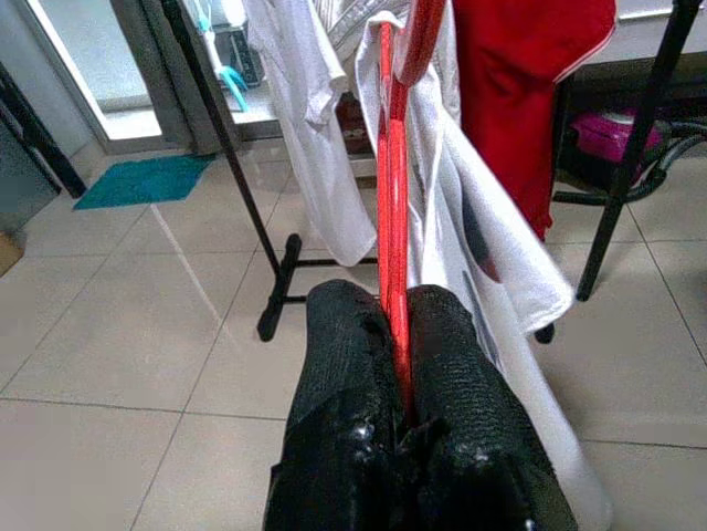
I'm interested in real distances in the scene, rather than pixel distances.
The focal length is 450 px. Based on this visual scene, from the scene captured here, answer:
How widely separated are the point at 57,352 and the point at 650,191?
5.447 ft

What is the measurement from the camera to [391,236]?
9.0 cm

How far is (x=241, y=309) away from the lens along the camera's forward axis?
1167 millimetres

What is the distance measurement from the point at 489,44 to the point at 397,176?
618 millimetres

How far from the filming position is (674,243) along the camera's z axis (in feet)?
3.449

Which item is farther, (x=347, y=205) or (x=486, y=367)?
(x=347, y=205)

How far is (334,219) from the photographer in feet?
2.933

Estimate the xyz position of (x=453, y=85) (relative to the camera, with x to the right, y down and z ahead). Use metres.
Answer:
(0.147, -0.244, 0.634)

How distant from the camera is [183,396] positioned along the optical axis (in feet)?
3.301

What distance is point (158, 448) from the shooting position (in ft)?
3.040

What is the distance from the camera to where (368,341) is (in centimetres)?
7.0

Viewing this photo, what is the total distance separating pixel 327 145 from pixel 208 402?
2.040ft

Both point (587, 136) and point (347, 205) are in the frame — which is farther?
point (587, 136)

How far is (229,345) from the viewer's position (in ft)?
3.564

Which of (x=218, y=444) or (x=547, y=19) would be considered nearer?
(x=547, y=19)

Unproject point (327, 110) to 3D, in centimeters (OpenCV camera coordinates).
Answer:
(-3.5, -22.5, 68.3)

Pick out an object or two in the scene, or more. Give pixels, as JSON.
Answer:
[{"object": "red hanger", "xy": [387, 178]}]

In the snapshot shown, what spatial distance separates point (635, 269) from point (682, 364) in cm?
24.6
